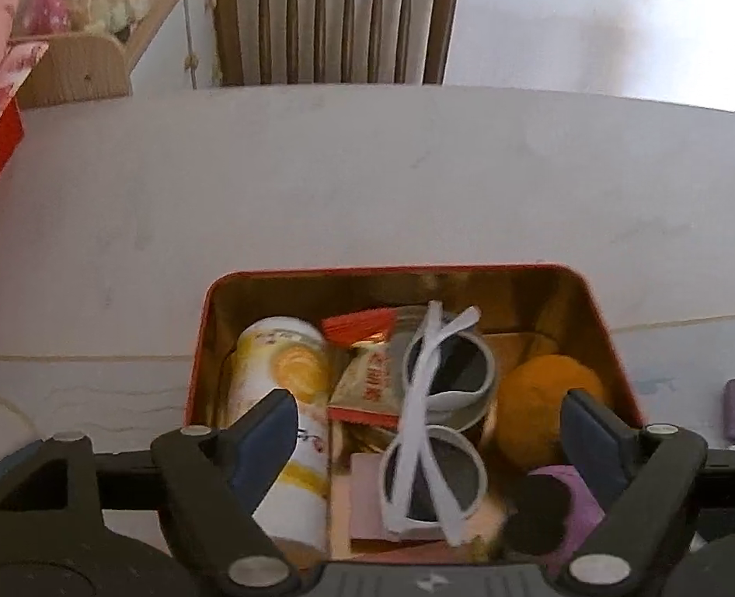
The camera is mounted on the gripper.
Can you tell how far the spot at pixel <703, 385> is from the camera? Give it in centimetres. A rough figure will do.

Maybe 30 centimetres.

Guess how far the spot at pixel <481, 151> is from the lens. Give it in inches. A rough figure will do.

The spot at pixel <481, 151> sits about 18 inches away.

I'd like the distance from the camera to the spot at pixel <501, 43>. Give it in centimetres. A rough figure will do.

Looks like 113 centimetres.

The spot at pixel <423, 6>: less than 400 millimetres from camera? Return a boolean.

False

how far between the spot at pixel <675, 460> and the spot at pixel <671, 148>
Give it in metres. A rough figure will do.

~0.48 metres

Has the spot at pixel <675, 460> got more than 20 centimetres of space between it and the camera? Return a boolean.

False

